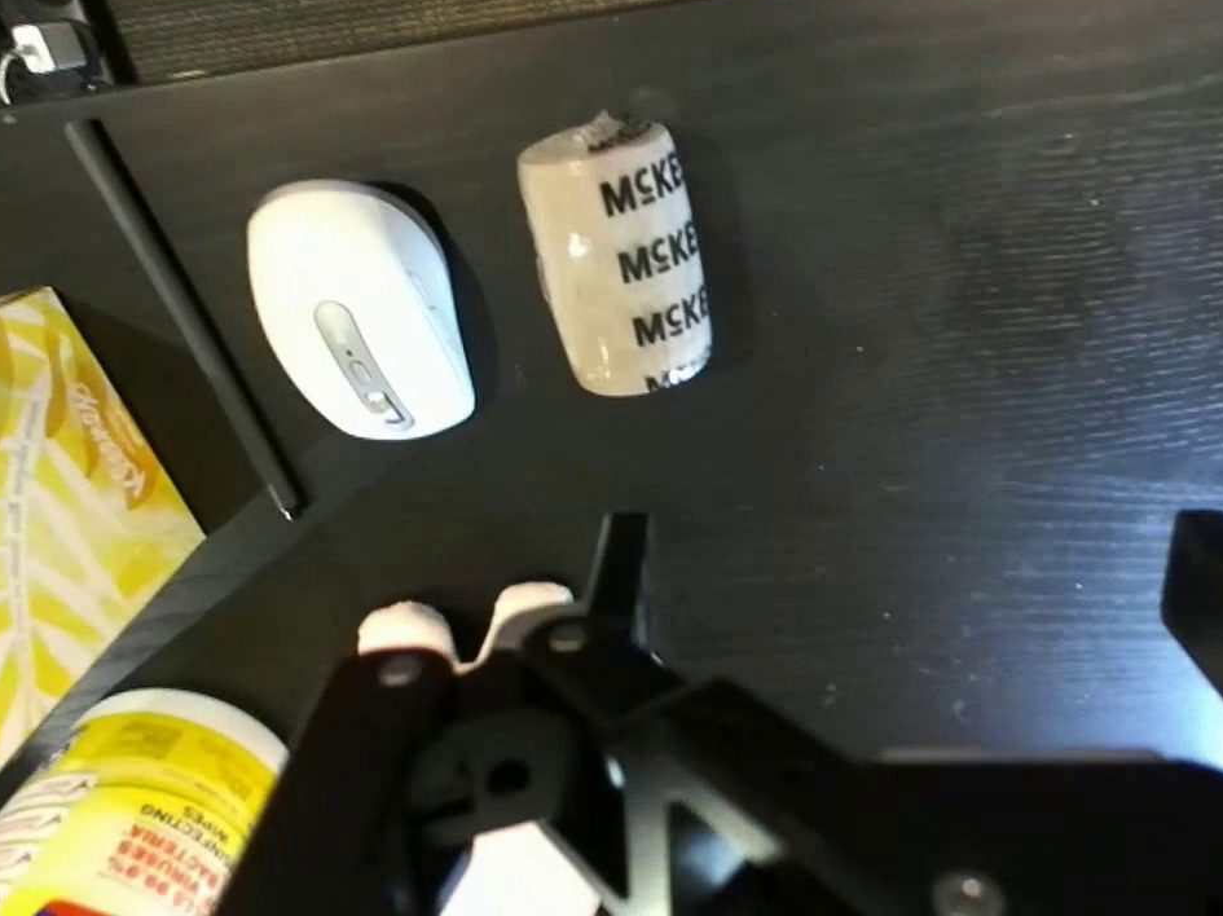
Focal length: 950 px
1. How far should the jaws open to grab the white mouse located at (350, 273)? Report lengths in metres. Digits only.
0.062
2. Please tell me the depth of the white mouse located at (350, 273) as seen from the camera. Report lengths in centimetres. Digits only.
30.8
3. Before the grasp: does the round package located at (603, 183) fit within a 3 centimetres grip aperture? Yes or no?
no
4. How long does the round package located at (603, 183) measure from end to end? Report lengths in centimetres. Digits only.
8.4
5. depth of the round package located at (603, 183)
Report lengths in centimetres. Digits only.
27.8
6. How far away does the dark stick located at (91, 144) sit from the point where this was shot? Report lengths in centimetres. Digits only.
31.6
